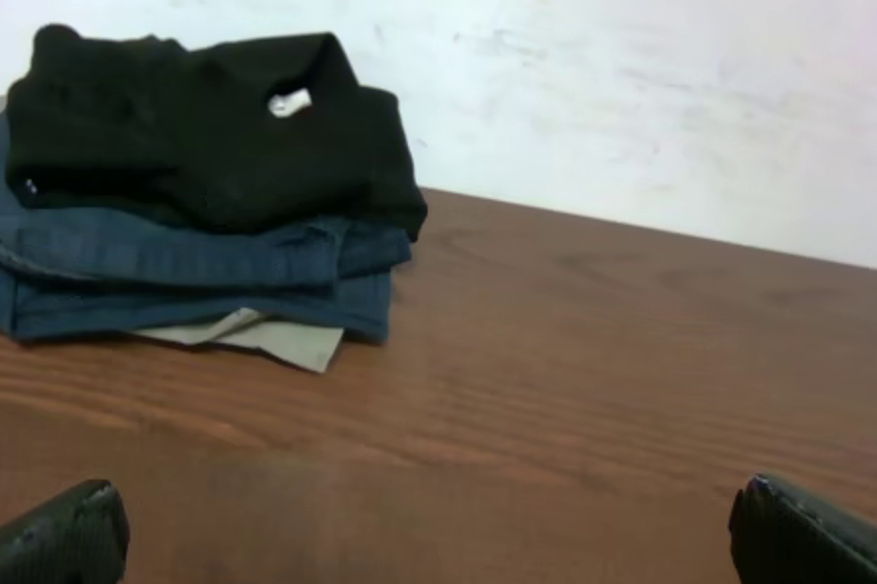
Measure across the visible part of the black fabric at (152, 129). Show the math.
Actual span ≈ 22.4 cm
Edge pixels: (10, 125), (404, 137)
Span in the image = √((404 - 10)² + (137 - 125)²) = 394 px
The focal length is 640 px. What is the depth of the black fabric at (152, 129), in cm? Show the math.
Distance from the camera = focal length · actual span / span in the image = 640 · 22.4 / 394 = 36.4 cm
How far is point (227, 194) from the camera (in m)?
0.343
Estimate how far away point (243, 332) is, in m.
0.357
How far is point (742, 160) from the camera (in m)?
0.599
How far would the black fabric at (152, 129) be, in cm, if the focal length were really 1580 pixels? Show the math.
Distance from the camera = focal length · actual span / span in the image = 1580 · 22.4 / 394 = 89.8 cm
